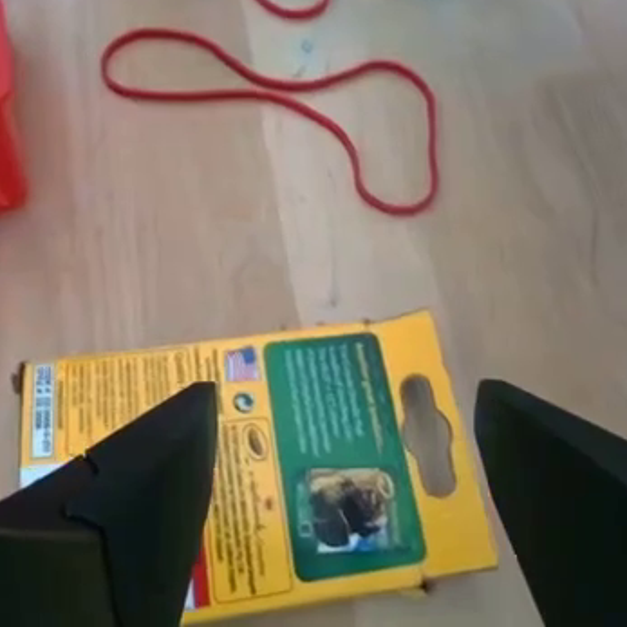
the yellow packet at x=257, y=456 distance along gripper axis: 0.036 m
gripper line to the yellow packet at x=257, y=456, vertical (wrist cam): 0.037 m down
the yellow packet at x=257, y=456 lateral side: left
